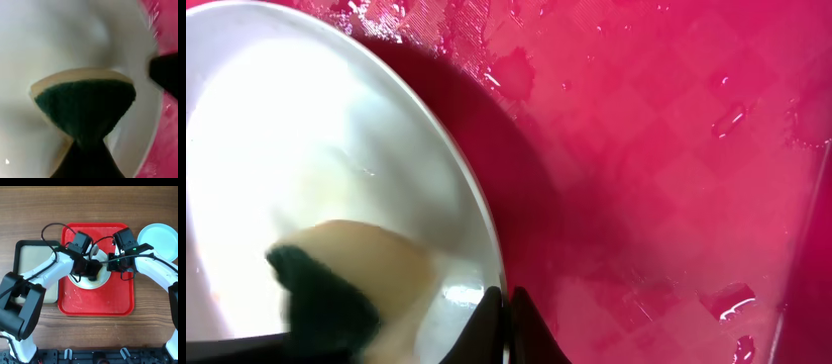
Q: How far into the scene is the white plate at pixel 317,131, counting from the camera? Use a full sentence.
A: The distance from the camera to the white plate at pixel 317,131 is 120 mm.
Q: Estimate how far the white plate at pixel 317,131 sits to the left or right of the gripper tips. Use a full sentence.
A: Laterally, the white plate at pixel 317,131 lies away from the gripper tips by 70 mm to the left.
